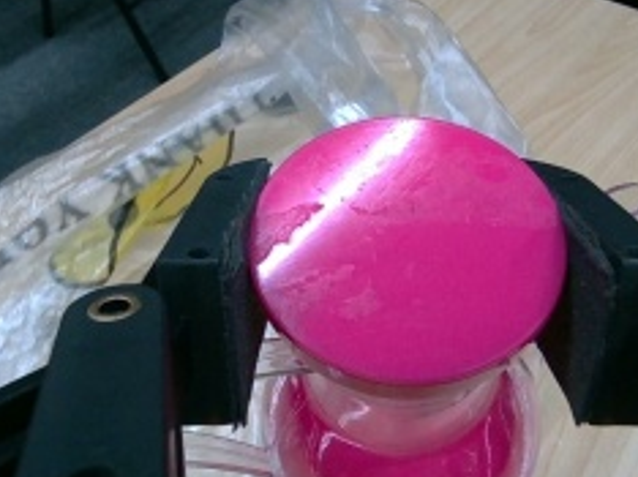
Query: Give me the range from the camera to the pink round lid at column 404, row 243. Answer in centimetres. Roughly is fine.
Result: Somewhere near 8 cm.
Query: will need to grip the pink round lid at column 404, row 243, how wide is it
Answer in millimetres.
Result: 46 mm or so.
